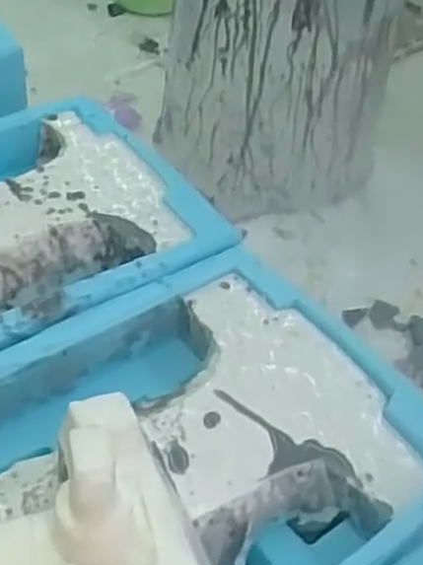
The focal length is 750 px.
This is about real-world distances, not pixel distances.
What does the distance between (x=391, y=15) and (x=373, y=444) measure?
1.075ft

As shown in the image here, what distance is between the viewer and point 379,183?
77.3cm

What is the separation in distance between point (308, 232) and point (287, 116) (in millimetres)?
93

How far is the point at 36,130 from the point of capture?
459 mm

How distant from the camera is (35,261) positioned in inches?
15.21

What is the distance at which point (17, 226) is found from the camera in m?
0.393

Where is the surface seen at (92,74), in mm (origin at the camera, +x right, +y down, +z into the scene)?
(-118, -206, 727)

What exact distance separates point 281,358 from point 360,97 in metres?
0.279

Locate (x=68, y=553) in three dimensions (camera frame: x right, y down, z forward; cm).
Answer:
(-4.6, 8.6, 24.7)

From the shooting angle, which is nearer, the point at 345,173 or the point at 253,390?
the point at 253,390

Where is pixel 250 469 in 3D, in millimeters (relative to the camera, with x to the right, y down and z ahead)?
(15, 75, 314)

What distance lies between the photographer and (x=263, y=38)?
508mm

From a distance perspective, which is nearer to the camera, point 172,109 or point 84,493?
point 84,493

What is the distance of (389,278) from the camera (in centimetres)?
56.0

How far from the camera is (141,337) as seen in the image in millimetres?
378

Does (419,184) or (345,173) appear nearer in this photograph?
(345,173)

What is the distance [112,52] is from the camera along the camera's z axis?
2.494ft

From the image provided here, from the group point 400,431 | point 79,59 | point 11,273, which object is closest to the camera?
point 400,431

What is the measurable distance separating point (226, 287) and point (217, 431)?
8.3 centimetres

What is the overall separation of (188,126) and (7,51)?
0.500 feet

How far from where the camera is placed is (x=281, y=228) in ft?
1.927

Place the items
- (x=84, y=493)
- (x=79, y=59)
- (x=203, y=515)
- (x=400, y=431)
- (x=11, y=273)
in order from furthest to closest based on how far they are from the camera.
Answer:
1. (x=79, y=59)
2. (x=11, y=273)
3. (x=400, y=431)
4. (x=203, y=515)
5. (x=84, y=493)

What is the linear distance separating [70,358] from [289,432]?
0.103m
